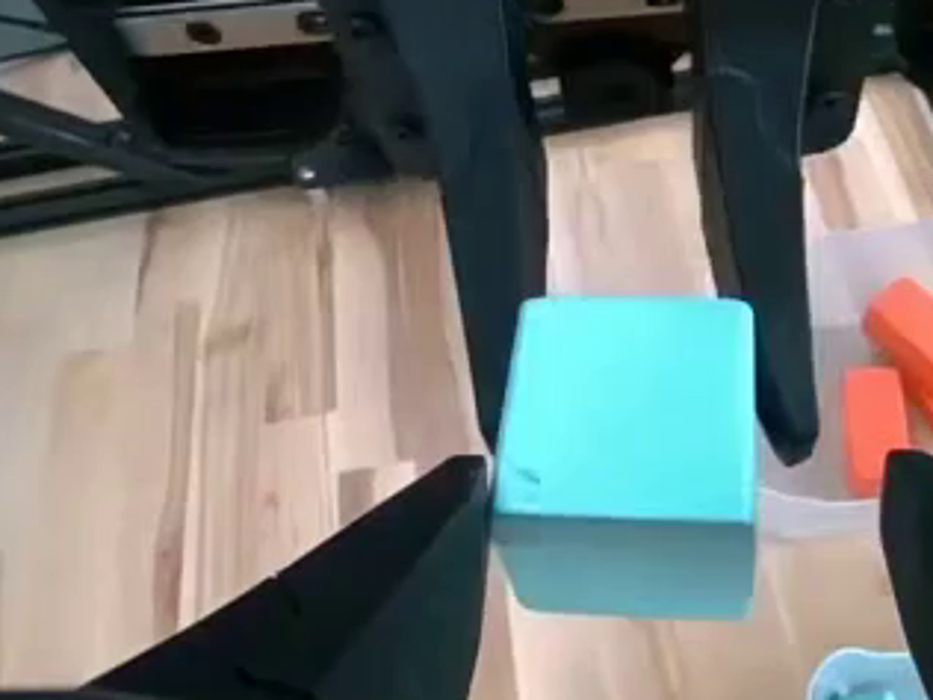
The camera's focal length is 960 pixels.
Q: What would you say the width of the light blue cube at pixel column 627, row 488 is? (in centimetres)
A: approx. 3.0 centimetres
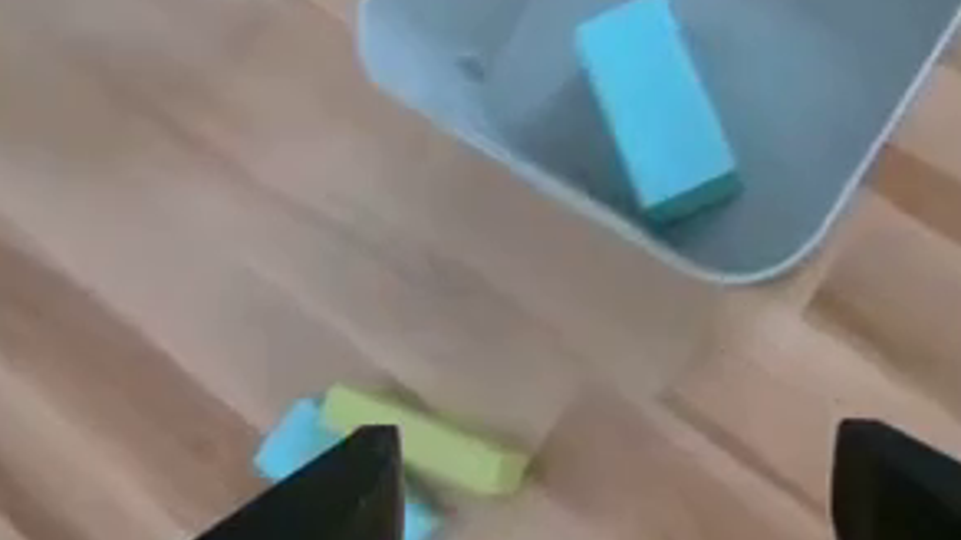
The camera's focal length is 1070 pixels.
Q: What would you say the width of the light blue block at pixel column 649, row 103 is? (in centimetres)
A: approx. 3.1 centimetres
